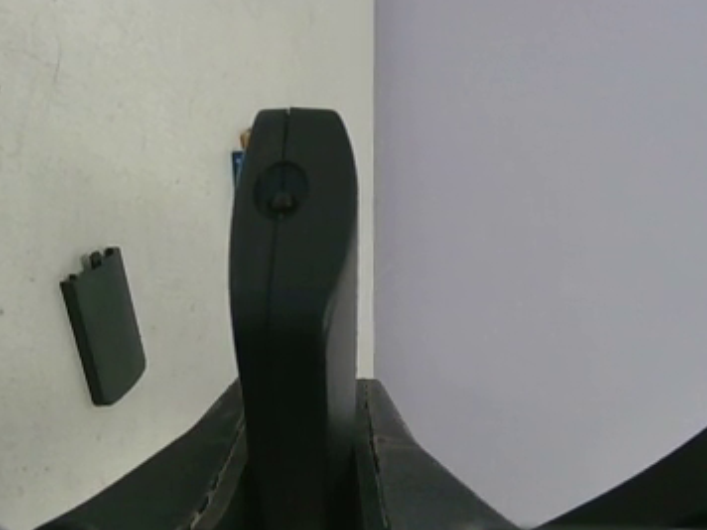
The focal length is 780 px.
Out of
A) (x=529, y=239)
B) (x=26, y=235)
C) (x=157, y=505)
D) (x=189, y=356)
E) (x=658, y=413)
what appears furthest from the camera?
(x=529, y=239)

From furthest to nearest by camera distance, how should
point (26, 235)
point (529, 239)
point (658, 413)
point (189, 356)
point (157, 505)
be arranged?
point (529, 239)
point (658, 413)
point (189, 356)
point (26, 235)
point (157, 505)

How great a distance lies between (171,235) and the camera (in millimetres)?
381

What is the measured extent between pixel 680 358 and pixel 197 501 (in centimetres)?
77.7

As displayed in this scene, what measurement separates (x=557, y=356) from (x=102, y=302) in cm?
59.3

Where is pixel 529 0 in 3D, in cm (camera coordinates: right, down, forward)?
(19.0, -28.5, 85.7)

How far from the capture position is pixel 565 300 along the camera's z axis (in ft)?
2.66

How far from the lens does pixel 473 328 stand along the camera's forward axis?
2.728ft

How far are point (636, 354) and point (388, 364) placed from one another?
0.26 metres

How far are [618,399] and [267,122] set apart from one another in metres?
0.77

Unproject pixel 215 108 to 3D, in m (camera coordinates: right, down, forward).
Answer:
(-0.077, -0.087, 0.438)

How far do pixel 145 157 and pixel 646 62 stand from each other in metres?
0.63

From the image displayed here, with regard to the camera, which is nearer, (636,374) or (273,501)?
(273,501)

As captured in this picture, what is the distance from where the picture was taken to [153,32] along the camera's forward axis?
36.9cm

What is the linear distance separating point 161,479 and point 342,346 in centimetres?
2.7

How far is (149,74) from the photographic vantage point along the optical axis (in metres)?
0.36

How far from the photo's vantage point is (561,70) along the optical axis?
840mm

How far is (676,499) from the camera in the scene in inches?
6.48

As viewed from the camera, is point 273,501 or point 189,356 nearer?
point 273,501

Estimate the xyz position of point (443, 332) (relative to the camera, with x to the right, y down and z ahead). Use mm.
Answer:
(97, 73, 839)

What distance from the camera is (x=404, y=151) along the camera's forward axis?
872 millimetres

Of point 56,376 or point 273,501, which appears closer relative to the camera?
point 273,501

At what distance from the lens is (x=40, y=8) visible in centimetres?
28.4
